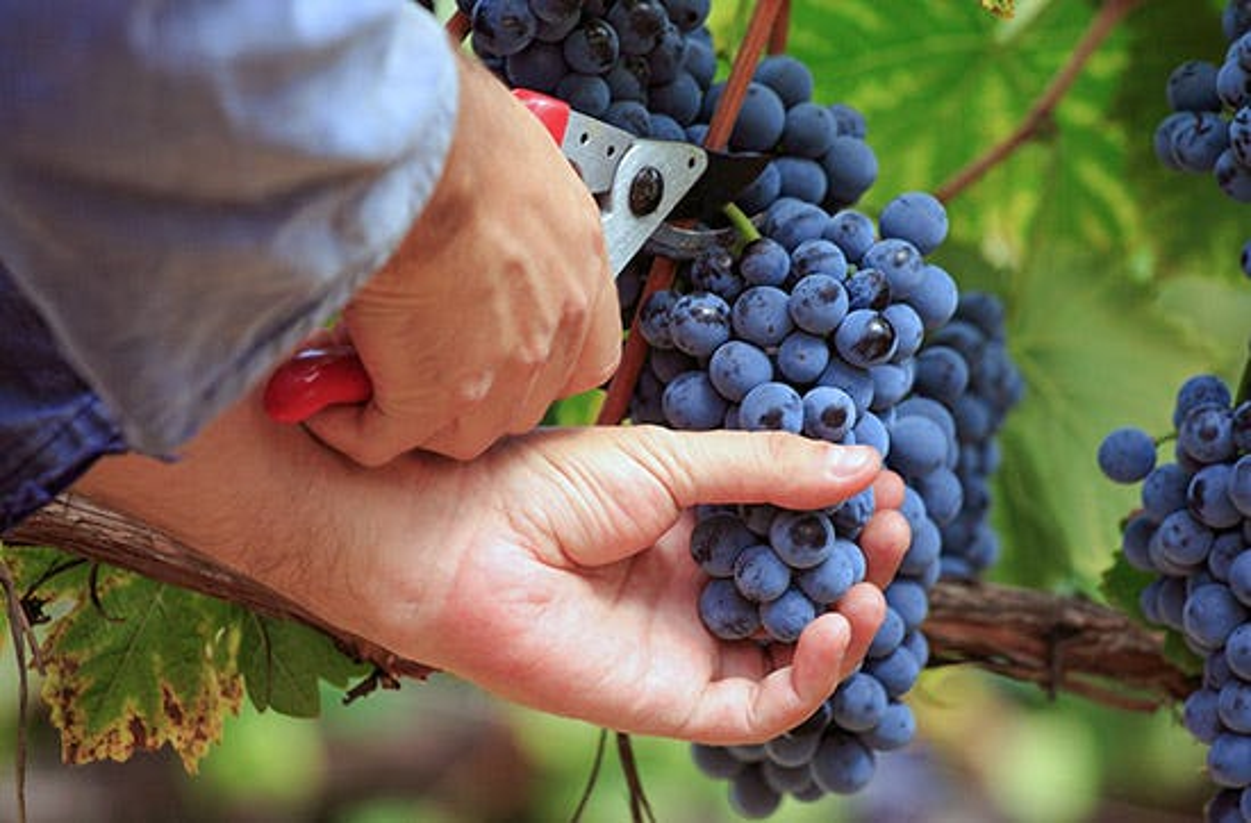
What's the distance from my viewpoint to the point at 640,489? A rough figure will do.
80 centimetres
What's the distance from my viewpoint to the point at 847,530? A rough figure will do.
82 centimetres
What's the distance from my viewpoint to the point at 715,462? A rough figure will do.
79 centimetres
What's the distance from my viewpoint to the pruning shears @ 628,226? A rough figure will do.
81 centimetres
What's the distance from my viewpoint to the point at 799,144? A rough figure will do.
87 centimetres
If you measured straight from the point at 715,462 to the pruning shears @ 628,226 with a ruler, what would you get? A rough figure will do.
8 centimetres
